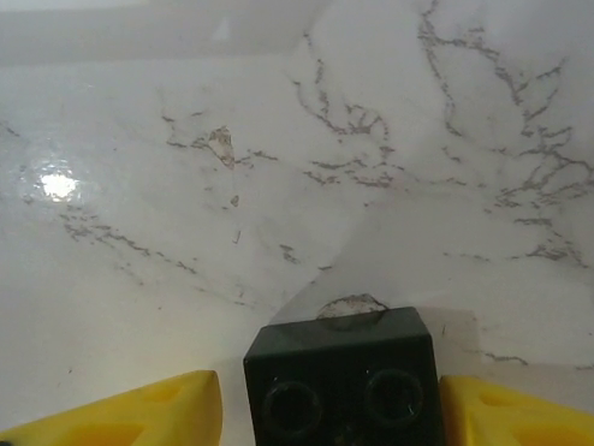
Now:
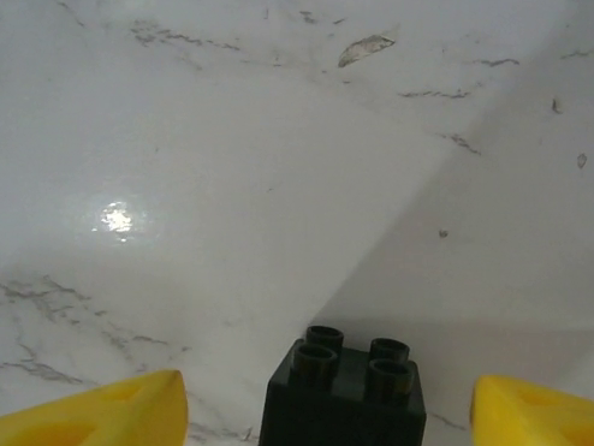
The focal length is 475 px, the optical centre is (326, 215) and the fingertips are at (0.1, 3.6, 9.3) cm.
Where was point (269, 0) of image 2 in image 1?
[244, 221]
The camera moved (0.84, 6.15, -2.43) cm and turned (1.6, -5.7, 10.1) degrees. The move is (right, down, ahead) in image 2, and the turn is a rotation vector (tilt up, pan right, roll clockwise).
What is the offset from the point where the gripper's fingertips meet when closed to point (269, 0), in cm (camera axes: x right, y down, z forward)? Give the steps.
In image 1: (244, 221)
Lens distortion: small
Corrected for the turn = (244, 221) rotated by (-1.6, 5.7, -10.1) degrees = (295, 244)
Parallax in y = 244 − 0 = 244 px
Pixels from centre = 244 − 215 = 29 px
Depth = (focal length × move down − pixels from centre × move ahead) ÷ parallax = (475 × 6.15 − 29 × (-2.43)) ÷ 244 = (2921.25 − (-70.47)) ÷ 244 = 2991.72 ÷ 244 = 12.3 cm
Right of the camera = (x − centre x) × depth ÷ focal length = (269 − 326) × 12.3 ÷ 475 = -1.5 cm
Down from the camera = (y − centre y) × depth ÷ focal length = (0 − 215) × 12.3 ÷ 475 = -5.6 cm
Offset = (right, down, depth) − fingertips = (-1.5, -5.6, 12.3) − (0.1, 3.6, 9.3) = (-1.6, -9.2, 3.0) cm
Is that point where the fingertips would close? no
